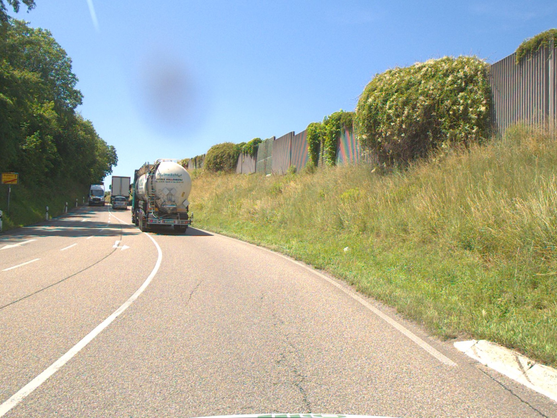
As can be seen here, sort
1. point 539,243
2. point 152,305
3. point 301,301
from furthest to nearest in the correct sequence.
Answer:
point 539,243 → point 301,301 → point 152,305

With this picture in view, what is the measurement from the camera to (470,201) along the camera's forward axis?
13664mm

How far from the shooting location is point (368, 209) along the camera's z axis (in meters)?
19.8

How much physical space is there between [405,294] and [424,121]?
44.4 feet

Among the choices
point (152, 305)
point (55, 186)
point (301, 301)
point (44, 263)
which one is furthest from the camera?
point (55, 186)

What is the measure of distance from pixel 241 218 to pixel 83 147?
47.0 metres

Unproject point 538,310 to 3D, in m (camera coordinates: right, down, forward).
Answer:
(3.45, 1.28, 7.52)

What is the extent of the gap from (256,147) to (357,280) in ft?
149

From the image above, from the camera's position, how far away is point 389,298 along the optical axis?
9.33 meters

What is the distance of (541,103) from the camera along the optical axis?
58.1 feet

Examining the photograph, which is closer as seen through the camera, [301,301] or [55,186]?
[301,301]

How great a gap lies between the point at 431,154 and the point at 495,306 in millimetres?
11487

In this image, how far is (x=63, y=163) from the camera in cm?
6859

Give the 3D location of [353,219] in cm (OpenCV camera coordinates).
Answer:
(263, 36, 1987)

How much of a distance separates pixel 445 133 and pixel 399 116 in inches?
81.1

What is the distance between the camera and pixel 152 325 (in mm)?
7070

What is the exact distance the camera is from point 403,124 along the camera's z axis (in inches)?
846

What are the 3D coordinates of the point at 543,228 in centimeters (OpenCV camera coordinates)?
(469, 32, 1000)

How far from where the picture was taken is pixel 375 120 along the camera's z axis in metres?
24.0

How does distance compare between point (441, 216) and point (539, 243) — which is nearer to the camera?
point (539, 243)

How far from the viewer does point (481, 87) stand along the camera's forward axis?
20.3 metres

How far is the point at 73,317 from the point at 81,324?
0.41m

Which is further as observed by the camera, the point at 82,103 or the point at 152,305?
the point at 82,103
